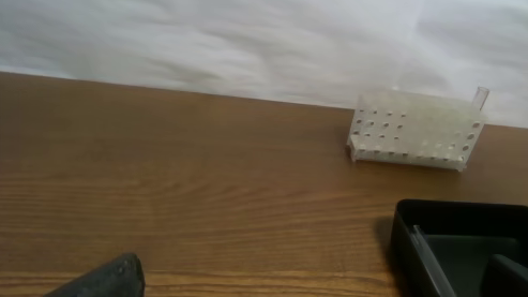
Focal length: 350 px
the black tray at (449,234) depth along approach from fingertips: 0.237 metres
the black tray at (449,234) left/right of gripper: right
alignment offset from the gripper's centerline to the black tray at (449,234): right by 0.149 metres, then down by 0.184 metres
